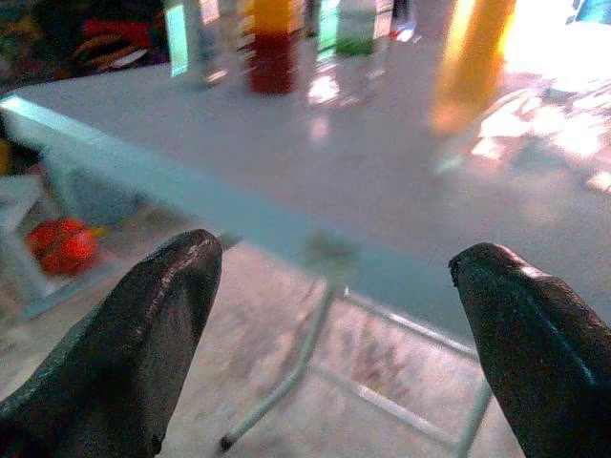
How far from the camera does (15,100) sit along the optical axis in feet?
1.19

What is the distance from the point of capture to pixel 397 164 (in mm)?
279

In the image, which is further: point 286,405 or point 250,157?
point 286,405

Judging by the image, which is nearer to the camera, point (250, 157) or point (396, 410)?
point (250, 157)

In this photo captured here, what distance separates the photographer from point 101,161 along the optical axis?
0.32 meters

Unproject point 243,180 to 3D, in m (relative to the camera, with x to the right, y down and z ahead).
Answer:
(-0.041, -0.030, 0.260)

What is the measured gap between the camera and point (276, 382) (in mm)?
919

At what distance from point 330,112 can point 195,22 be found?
0.531ft

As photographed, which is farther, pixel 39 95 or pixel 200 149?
pixel 39 95

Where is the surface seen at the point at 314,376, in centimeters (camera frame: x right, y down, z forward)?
(2.2, 36.3, 92.9)

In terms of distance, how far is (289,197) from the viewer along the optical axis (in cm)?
24.3

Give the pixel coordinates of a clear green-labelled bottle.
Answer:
(349, 24)

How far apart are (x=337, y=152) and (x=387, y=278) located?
12.6 cm

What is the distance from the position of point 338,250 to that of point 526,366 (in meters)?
0.15

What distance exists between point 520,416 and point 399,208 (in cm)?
16.5

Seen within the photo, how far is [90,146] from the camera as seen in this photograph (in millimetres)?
325

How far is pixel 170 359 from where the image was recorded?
7.2 centimetres

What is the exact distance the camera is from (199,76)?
16.36 inches
